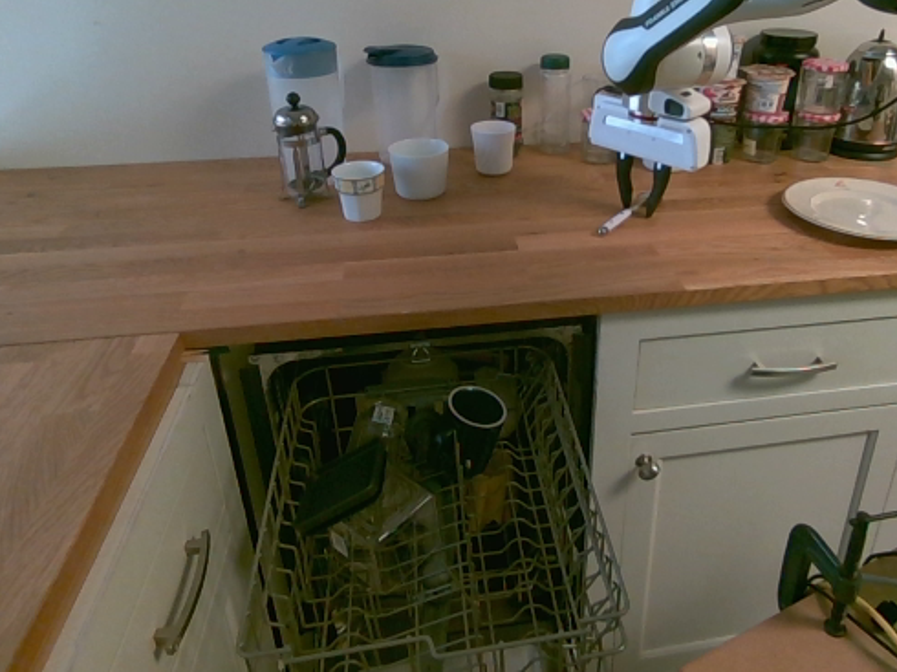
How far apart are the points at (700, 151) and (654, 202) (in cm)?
12.0
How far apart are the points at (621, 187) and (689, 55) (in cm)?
28.9
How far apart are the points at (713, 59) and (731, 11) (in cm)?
15.7
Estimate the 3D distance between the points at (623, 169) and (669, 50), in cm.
31.0
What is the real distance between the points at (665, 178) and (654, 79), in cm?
22.3
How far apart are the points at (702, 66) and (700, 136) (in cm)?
12.7
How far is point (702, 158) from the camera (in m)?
1.069
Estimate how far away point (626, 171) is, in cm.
116.6
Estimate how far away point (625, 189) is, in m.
1.178
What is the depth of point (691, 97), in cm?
106.0
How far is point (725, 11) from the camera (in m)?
0.803
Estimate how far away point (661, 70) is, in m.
0.928
